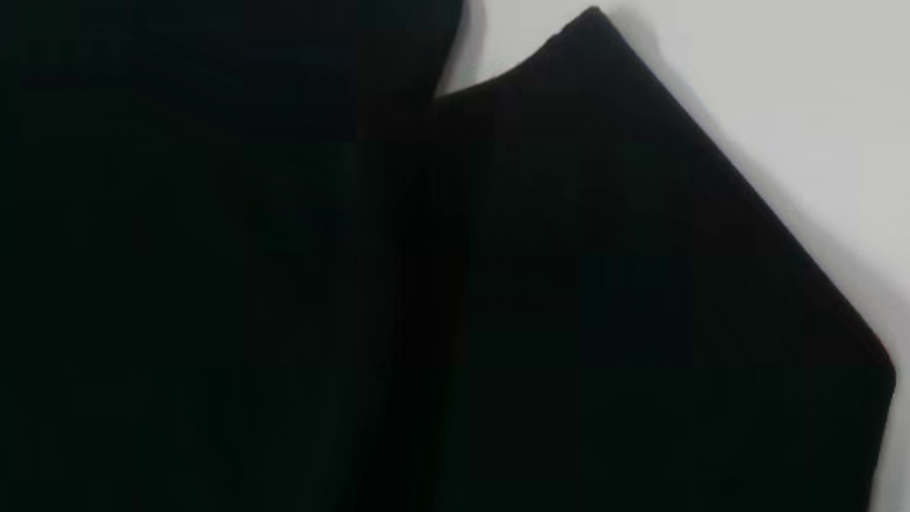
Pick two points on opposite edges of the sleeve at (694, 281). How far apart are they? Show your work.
True span ≈ 9.0 cm
Opposite edges: (457, 268), (838, 290)
Span in pixels = √((838 − 457)² + (290 − 268)²) = 382 px
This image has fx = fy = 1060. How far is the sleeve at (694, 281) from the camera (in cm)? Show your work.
Distance from the camera = focal length × true span / span in pixels = 1060 × 9.0 / 382 = 25.0 cm
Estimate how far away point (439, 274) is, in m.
0.265
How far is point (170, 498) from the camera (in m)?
0.272
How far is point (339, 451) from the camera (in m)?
0.256
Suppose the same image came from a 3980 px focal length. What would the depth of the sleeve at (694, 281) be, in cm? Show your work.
Distance from the camera = focal length × true span / span in pixels = 3980 × 9.0 / 382 = 93.8 cm
